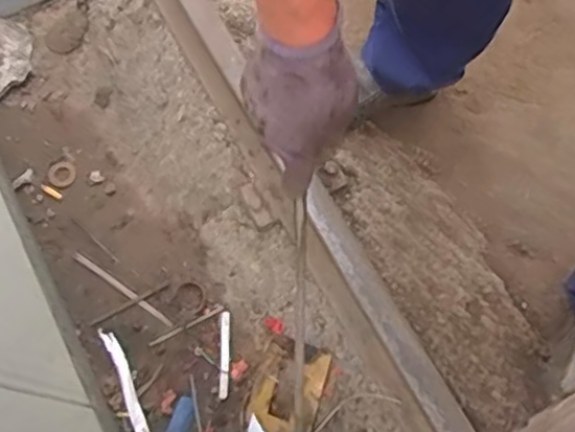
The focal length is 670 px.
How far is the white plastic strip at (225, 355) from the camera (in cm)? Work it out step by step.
Opposite edges: (225, 310), (223, 400)
Actual size ≈ 13.1 cm
Size in the image = √((225 - 223)² + (400 - 310)²) = 90 px
Distance = focal length · actual size / size in the image = 670 · 13.1 / 90 = 97.5 cm
